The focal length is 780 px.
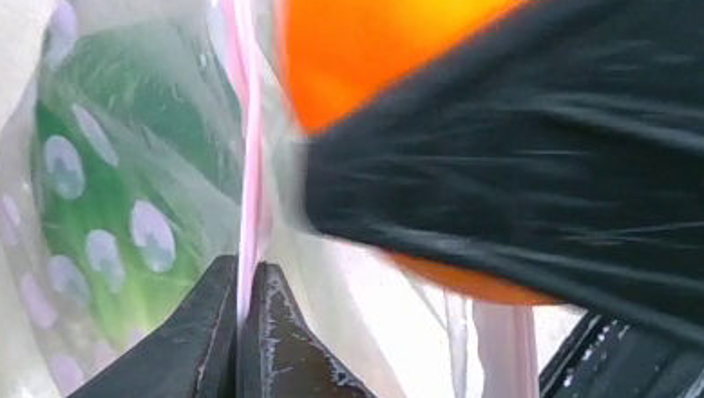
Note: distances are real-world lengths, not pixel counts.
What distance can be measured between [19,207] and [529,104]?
36.5 cm

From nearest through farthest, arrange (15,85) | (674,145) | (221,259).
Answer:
(674,145) < (221,259) < (15,85)

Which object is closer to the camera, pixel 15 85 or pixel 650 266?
pixel 650 266

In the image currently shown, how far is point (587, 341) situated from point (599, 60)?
0.41 meters

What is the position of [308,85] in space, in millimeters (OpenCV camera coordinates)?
(-7, -18, 125)

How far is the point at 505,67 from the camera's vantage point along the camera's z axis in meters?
0.09

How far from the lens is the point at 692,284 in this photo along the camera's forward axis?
96 mm

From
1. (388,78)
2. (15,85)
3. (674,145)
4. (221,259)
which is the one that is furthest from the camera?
(15,85)

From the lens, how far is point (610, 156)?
0.313 feet

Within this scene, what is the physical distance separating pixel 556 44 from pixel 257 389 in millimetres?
52

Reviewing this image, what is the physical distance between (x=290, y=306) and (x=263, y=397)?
0.112 ft

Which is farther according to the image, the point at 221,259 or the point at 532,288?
the point at 221,259

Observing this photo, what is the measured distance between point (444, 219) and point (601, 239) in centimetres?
1.9

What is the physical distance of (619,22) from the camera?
0.09 meters

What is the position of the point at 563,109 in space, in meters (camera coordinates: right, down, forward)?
(0.025, -0.011, 0.095)

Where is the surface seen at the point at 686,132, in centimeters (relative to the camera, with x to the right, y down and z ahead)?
(3.8, -0.8, 9.2)

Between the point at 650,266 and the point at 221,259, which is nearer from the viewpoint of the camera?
the point at 650,266

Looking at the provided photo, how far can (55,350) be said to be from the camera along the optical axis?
15.39 inches

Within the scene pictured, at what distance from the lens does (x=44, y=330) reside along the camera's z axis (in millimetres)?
392

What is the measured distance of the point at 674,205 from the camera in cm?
9.5

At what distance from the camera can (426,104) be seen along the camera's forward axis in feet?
0.32

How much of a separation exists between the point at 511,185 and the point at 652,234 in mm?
17

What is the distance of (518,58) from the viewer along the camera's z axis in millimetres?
93
